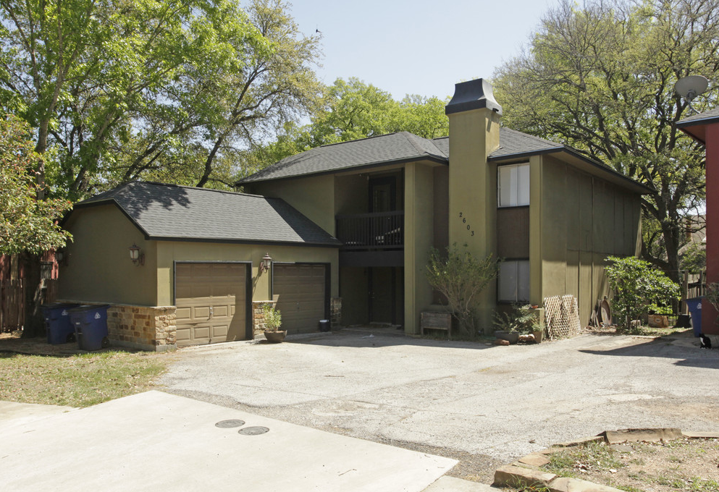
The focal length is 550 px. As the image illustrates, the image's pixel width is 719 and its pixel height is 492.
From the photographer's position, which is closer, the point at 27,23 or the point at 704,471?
the point at 704,471

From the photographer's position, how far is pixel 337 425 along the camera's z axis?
6720 millimetres

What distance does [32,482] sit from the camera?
5039 mm

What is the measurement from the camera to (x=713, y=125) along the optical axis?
517 inches

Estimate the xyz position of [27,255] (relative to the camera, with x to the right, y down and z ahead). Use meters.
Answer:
(-9.88, 0.29, 16.18)

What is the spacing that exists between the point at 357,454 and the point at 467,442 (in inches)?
48.6

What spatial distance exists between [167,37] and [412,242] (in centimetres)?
952

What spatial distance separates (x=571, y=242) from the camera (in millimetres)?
16658

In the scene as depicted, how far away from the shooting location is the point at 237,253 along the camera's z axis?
1494 centimetres

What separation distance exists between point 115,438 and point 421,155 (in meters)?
11.5

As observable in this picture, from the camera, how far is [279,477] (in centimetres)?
501

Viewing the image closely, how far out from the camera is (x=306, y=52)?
22626 millimetres

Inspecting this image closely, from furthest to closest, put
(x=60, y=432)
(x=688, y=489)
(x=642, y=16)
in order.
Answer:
1. (x=642, y=16)
2. (x=60, y=432)
3. (x=688, y=489)

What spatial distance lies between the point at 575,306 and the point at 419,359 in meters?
6.99

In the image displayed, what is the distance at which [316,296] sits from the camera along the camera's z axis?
17437 millimetres

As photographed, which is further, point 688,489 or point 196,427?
point 196,427

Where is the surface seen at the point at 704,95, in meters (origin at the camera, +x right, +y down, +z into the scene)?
(13.72, -6.00, 21.84)

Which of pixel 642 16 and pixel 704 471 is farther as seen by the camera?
pixel 642 16

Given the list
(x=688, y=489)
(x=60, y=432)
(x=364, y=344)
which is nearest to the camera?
(x=688, y=489)

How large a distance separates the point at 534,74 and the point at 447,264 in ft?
42.1

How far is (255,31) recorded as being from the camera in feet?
63.6

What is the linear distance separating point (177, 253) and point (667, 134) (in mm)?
21467

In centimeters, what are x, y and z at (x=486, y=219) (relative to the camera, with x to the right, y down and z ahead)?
(355, -74, 1533)
